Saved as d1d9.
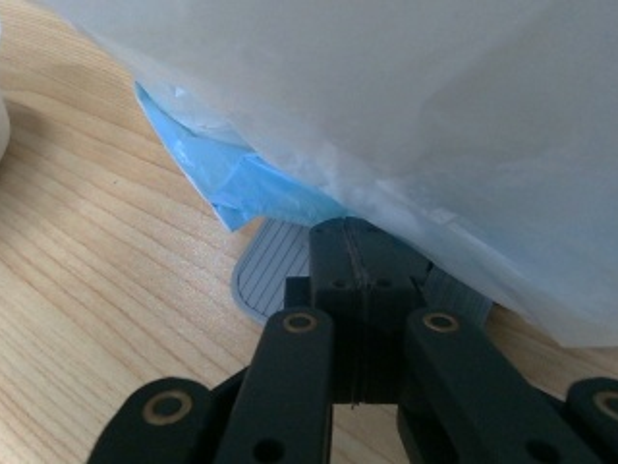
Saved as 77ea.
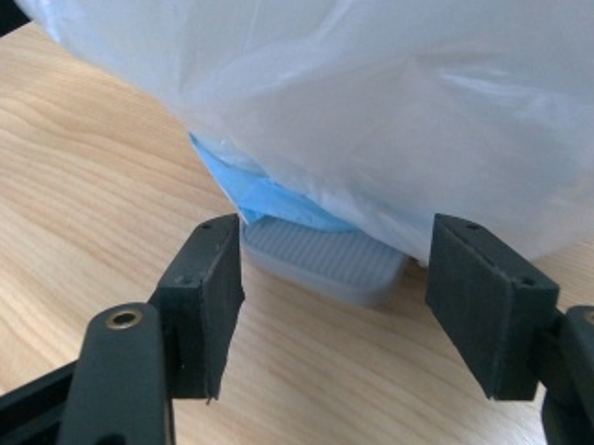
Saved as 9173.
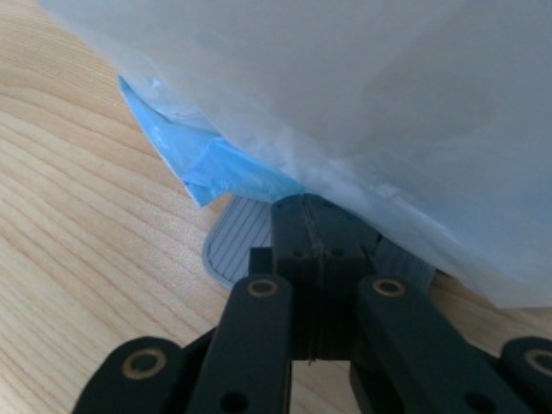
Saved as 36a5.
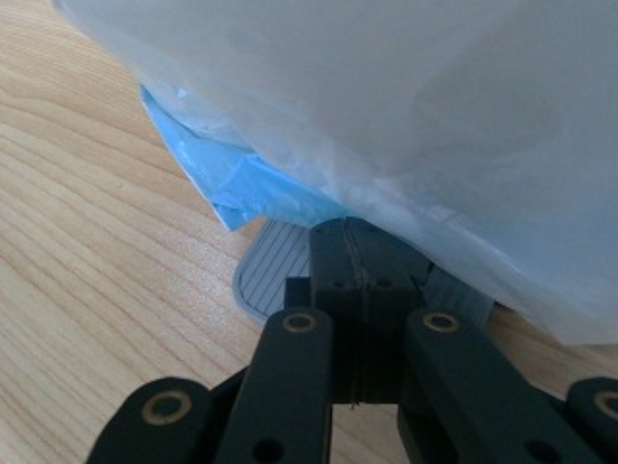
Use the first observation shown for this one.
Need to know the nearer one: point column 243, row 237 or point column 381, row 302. point column 381, row 302
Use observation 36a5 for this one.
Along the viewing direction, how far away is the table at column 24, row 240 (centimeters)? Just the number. 16.4
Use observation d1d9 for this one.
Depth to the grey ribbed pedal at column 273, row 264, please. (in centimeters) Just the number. 11.8
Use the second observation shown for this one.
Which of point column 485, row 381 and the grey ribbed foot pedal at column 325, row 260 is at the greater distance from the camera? grey ribbed foot pedal at column 325, row 260
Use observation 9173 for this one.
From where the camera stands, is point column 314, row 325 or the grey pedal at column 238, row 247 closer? point column 314, row 325
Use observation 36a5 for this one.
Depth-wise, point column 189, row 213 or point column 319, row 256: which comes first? point column 319, row 256
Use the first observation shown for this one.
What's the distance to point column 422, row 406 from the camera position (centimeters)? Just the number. 6.7
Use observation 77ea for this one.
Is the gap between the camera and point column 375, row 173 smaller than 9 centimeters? No.
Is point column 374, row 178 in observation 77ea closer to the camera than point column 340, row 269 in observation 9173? No.
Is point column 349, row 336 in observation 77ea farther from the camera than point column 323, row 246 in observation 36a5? Yes.
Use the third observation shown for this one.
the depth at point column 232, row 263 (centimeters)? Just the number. 11.6
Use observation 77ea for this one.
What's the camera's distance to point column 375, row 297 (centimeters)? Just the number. 14.5
